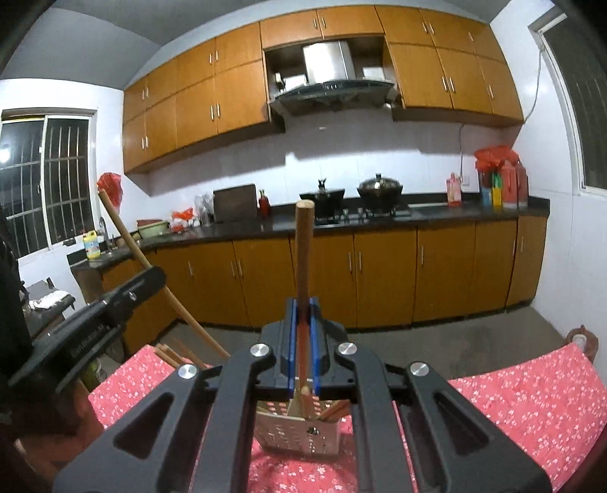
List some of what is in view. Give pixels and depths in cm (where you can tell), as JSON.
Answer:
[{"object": "red floral tablecloth", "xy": [531, 398]}, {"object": "perforated metal utensil holder", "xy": [296, 432], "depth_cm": 22.3}]

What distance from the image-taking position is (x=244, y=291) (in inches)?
61.34

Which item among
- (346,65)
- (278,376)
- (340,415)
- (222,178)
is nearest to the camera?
(278,376)

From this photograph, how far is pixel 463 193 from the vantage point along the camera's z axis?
159.0cm

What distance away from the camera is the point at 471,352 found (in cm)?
103.8

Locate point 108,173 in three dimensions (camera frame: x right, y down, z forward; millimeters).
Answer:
(-1790, -679, 1514)

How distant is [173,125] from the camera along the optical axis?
5.059ft

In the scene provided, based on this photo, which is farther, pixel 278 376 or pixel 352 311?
pixel 352 311

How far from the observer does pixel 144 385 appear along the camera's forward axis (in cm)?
38.8

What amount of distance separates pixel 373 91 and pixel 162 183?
2.188m

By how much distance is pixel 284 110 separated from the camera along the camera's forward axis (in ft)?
5.025

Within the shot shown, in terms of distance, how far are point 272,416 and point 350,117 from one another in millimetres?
1936

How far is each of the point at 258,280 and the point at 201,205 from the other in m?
0.977

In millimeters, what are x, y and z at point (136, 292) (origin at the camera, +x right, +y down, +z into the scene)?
(-115, 32, 130)

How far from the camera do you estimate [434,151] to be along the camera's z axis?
5.146 ft

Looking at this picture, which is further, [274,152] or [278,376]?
[274,152]

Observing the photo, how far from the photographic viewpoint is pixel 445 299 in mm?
1311

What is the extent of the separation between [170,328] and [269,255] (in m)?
1.213
